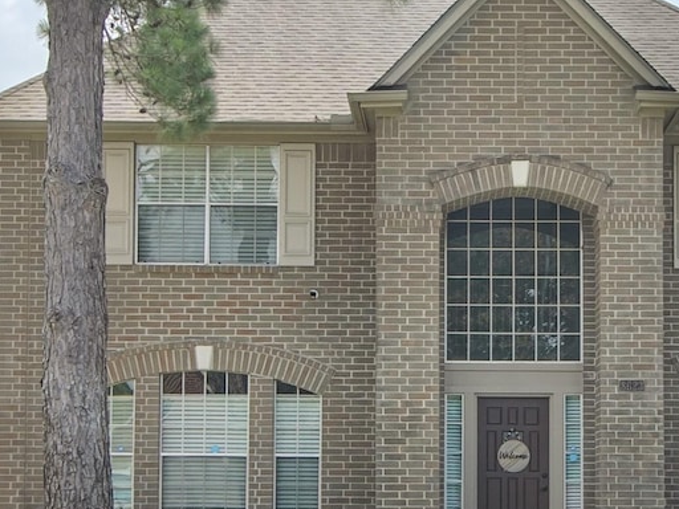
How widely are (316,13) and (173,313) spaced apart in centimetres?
546

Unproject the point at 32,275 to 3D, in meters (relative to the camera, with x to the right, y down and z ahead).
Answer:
(-3.90, 0.26, 20.77)

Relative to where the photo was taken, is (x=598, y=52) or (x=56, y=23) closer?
(x=56, y=23)

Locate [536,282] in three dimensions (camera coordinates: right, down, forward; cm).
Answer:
(253, 37, 2042)

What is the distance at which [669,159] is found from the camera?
67.4 ft

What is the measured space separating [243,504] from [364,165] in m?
4.60

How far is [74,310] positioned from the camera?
13788 millimetres

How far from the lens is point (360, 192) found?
2069cm

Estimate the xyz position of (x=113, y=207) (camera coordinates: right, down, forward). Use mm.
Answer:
(-2900, -608, 20850)

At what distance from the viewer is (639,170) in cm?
1920

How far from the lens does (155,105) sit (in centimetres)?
1929

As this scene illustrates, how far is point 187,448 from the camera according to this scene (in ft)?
67.7

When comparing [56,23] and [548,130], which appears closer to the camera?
[56,23]

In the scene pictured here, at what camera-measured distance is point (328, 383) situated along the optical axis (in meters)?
20.5

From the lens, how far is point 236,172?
68.4ft

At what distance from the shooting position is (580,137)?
63.4 feet

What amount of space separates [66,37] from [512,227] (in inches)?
313

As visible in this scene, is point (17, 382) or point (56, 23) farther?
point (17, 382)

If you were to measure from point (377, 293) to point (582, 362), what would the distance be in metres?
2.86

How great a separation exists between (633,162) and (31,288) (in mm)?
7803

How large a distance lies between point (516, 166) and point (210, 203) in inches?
163
